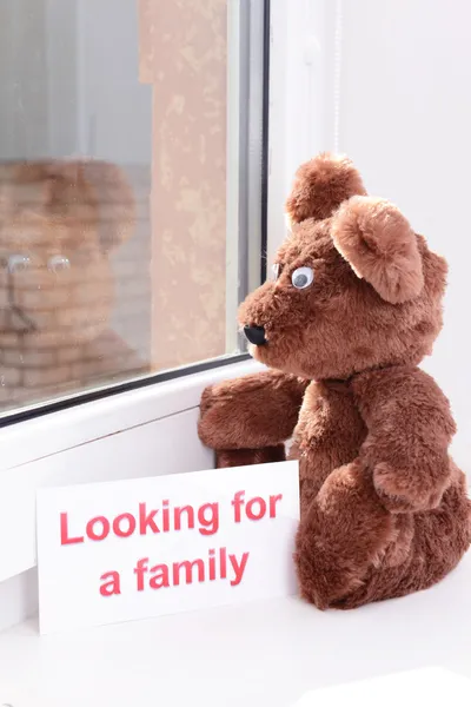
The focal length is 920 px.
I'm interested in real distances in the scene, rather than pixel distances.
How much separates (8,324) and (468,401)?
0.65m

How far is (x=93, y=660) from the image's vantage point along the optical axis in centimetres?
80

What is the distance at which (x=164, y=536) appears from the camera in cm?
89

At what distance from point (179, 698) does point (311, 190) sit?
0.52 m

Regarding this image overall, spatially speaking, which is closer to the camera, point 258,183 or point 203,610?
point 203,610

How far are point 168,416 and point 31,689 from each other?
349 millimetres

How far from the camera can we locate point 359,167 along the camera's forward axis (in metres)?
1.26

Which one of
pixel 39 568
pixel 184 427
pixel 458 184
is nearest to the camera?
pixel 39 568

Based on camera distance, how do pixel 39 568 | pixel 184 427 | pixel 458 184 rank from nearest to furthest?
1. pixel 39 568
2. pixel 184 427
3. pixel 458 184

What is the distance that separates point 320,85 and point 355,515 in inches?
24.7

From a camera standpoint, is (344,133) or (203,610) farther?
(344,133)

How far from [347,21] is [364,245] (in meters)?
0.52

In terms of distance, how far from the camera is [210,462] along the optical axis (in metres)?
1.08

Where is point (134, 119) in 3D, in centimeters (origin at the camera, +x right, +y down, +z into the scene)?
(-11, -27, 105)

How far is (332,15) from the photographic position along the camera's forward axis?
1218 mm

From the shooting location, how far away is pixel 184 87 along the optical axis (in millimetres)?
1138

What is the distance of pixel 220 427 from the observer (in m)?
1.02

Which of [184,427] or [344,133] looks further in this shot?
[344,133]

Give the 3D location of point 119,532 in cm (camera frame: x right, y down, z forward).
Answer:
(-11, 17, 88)

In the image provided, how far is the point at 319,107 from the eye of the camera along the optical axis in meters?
1.23

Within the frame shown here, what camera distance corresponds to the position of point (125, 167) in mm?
1041

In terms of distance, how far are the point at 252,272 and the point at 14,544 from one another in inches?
20.0

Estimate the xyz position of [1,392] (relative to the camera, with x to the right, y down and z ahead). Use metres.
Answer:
(-0.23, 0.04, 0.91)
